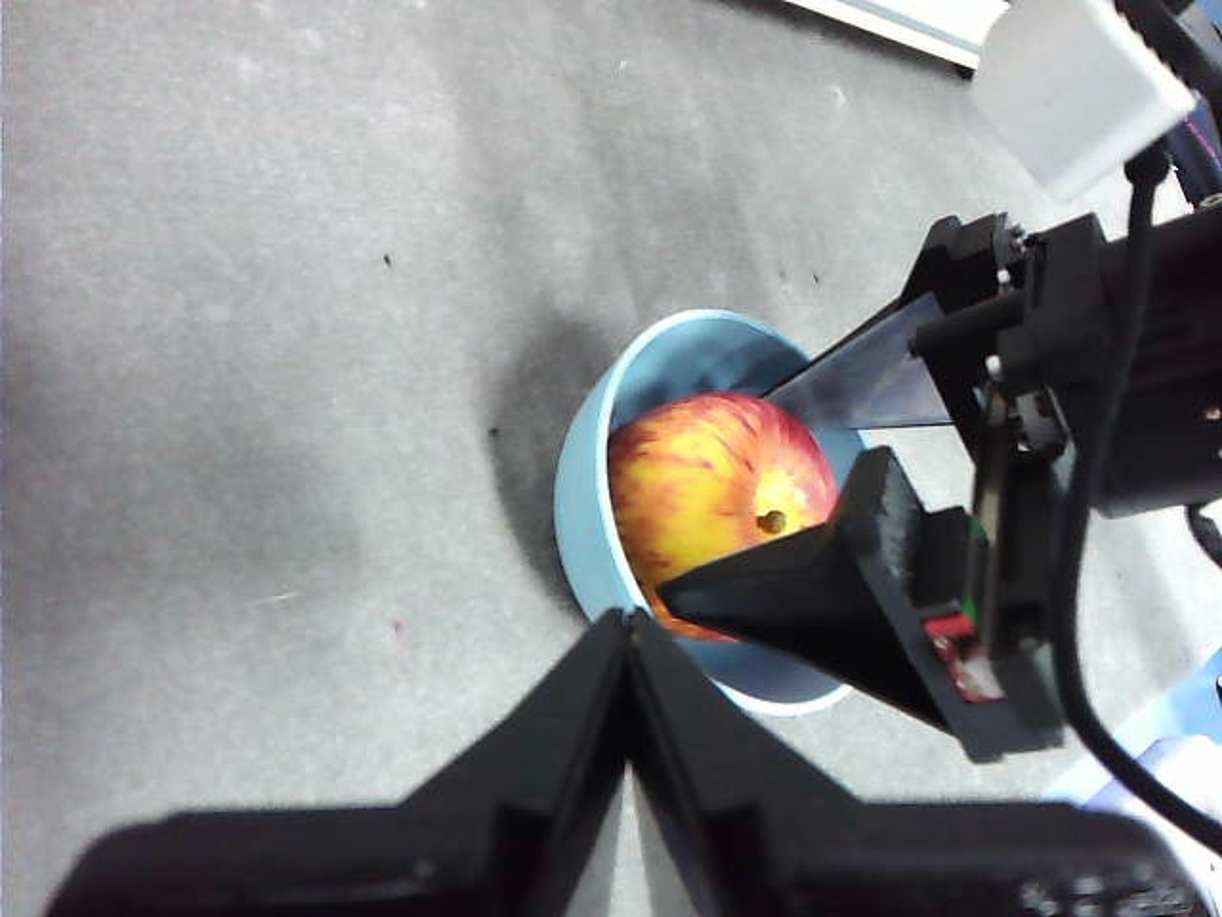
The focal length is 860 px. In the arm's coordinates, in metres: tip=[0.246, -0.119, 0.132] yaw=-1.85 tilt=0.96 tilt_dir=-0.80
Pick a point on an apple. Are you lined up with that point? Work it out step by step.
Apple: pixel (718, 472)
Going straight down, the gripper lands at: (335, 753)
Offset right in the image ≈ 0.073 m
Offset up in the image ≈ 0.070 m
Image right, in the arm's axes = (cos(yaw), sin(yaw)) = (cos(-1.85), sin(-1.85)) = (-0.276, -0.961)
Image up, in the arm's axes = (-sin(yaw), cos(yaw)) = (0.961, -0.276)
Move = offset right * image right + offset up * image up = 0.073 * (-0.276, -0.961) + 0.070 * (0.961, -0.276) = (0.047, -0.089) m
Goal = tip + move = (0.246, -0.119) + (0.047, -0.089) = (0.293, -0.208) m
Distance to move = sqrt(0.047^2 + (-0.089)^2) = 0.101 m
Lined up (within 0.02 m)? 0.101 >= 0.02, so no
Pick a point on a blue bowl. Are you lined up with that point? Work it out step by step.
Blue bowl: pixel (697, 352)
Going straight down, the gripper lands at: (335, 753)
Offset right in the image ≈ 0.084 m
Offset up in the image ≈ 0.122 m
Image right, in the arm's axes = (cos(yaw), sin(yaw)) = (cos(-1.85), sin(-1.85)) = (-0.276, -0.961)
Image up, in the arm's axes = (-sin(yaw), cos(yaw)) = (0.961, -0.276)
Move = offset right * image right + offset up * image up = 0.084 * (-0.276, -0.961) + 0.122 * (0.961, -0.276) = (0.094, -0.114) m
Goal = tip + move = (0.246, -0.119) + (0.094, -0.114) = (0.340, -0.233) m
Distance to move = sqrt(0.094^2 + (-0.114)^2) = 0.148 m
Lined up (within 0.02 m)? 0.148 >= 0.02, so no
